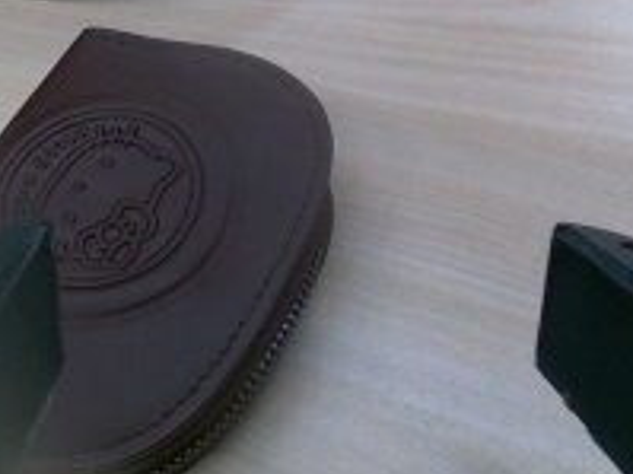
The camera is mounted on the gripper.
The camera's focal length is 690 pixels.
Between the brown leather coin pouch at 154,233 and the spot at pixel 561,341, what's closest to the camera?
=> The spot at pixel 561,341 is closest.
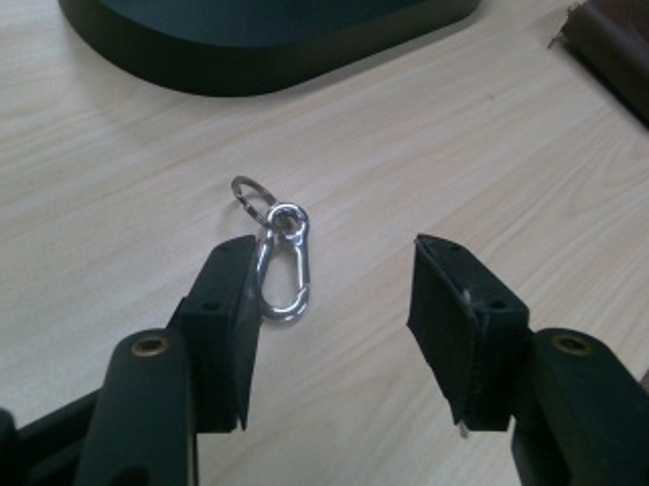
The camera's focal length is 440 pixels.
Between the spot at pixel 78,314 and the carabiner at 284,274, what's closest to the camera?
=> The spot at pixel 78,314 is closest.
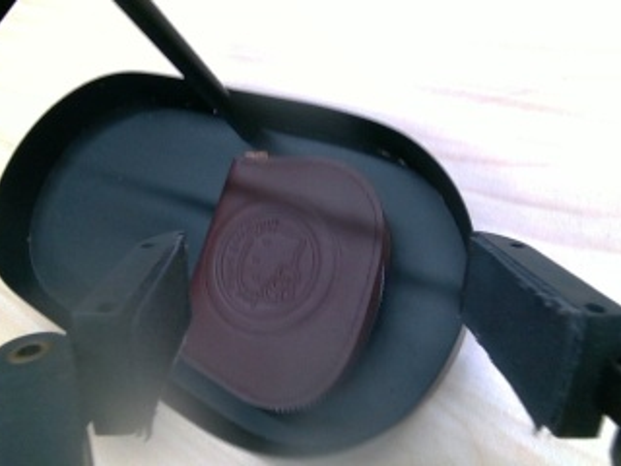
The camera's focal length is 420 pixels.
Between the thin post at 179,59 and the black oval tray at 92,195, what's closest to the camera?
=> The thin post is closest.
